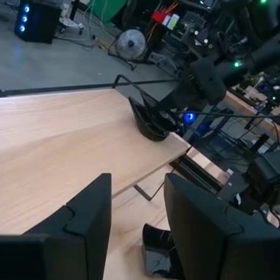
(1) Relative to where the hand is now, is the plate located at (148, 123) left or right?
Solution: right
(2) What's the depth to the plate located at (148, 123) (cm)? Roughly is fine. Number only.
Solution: 43
